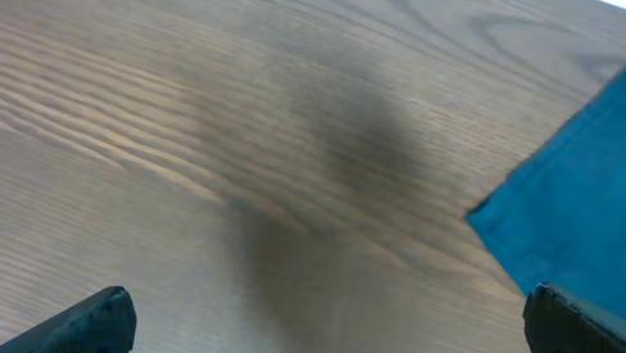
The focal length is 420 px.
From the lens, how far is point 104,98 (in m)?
0.32

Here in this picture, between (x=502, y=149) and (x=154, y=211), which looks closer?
(x=154, y=211)

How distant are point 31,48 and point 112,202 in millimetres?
149

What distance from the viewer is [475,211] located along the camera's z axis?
311 mm

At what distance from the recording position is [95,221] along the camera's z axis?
0.28 meters

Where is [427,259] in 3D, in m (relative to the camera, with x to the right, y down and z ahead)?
(0.081, 0.058, 0.292)

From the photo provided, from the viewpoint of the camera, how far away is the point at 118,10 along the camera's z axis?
349 millimetres

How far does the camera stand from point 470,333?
0.904 ft

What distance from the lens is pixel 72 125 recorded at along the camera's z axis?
0.30 m

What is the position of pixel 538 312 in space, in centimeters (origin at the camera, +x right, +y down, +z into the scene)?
(4.9, 3.0, 9.0)

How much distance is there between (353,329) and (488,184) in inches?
6.05

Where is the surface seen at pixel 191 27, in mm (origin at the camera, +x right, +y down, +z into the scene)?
(-102, -126, 351)

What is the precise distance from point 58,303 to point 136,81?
16.4 cm

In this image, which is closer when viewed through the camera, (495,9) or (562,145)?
(562,145)

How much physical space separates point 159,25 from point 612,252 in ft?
1.33

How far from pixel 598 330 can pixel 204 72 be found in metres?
0.32

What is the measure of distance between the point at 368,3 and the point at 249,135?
180mm

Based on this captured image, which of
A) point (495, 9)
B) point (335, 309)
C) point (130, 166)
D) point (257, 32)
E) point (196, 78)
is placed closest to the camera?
point (335, 309)

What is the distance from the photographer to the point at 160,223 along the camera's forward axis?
0.925ft

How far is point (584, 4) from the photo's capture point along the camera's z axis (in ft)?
1.38

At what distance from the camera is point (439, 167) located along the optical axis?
323mm

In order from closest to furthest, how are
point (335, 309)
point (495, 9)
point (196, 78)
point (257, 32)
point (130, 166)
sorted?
point (335, 309), point (130, 166), point (196, 78), point (257, 32), point (495, 9)

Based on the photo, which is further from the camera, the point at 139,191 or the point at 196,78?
the point at 196,78
